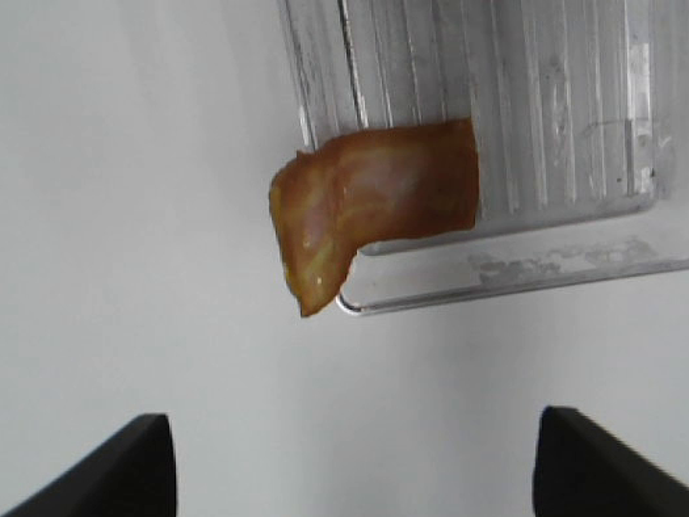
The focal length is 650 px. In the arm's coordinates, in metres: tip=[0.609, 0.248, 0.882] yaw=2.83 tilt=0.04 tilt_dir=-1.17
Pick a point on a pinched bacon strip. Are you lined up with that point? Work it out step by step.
Pinched bacon strip: at (385, 184)
Spot straight below the gripper: (356, 270)
Gap right in the image ≈ 0.011 m
Gap up in the image ≈ 0.026 m
Image right, in the arm's axes = (cos(yaw), sin(yaw)) = (cos(2.83), sin(2.83)) = (-0.952, 0.307)
Image up, in the arm's axes = (-sin(yaw), cos(yaw)) = (-0.307, -0.952)
Move = gap right × image right + gap up × image up = 0.011 × (-0.952, 0.307) + 0.026 × (-0.307, -0.952) = (-0.018, -0.021) m
Target = tip + move = (0.609, 0.248) + (-0.018, -0.021) = (0.591, 0.227) m
Length of the move = √((-0.018)² + (-0.021)²) = 0.028 m
Lined up (within 0.02 m)? 0.028 ≥ 0.02, so no
